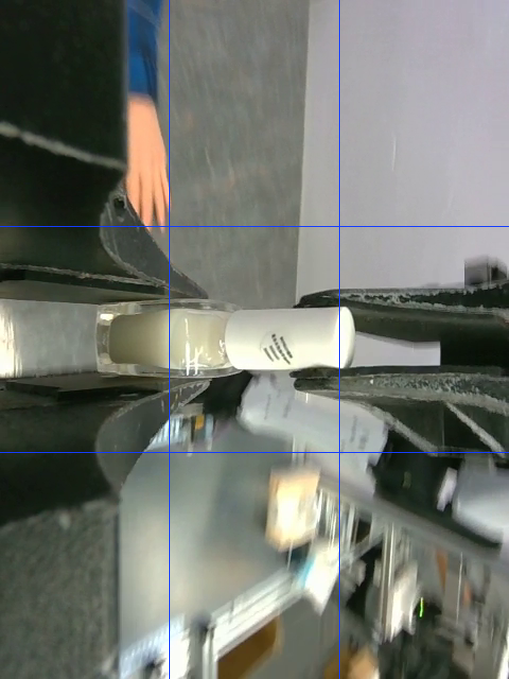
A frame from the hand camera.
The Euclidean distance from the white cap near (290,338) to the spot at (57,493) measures 0.069 m.
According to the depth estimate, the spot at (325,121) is 0.815 m from the camera.
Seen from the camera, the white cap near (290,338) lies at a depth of 0.100 m.
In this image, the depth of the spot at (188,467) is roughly 0.706 m.
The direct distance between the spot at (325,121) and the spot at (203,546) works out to 0.845 m.
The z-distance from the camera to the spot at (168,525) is 0.692 m.
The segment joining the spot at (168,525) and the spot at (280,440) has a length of 0.284 m.
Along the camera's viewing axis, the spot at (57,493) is 0.038 m out.
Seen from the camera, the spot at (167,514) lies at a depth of 0.687 m.
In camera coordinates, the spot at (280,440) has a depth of 0.866 m.
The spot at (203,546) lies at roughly 0.751 m from the camera.
